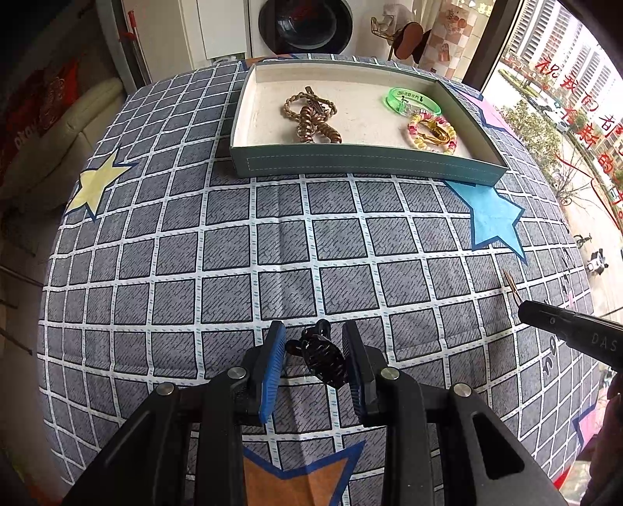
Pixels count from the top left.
What's the depth to the spot at (400, 221)? (Unit: m) Just the number.
0.186
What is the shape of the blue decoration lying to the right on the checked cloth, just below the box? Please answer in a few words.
A five-pointed star.
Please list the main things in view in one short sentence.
The view shows a gripper holding a small black object, a table with a checked cloth, star decorations, a shallow box of bands, a black-handled tool, a washing machine and a window with red writing.
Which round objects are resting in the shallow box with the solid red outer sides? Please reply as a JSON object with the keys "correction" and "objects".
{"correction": "The outer sides of the box are dark grey-green, not red.", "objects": ["brown twisted loops", "a bright green band", "a pink and yellow band"]}
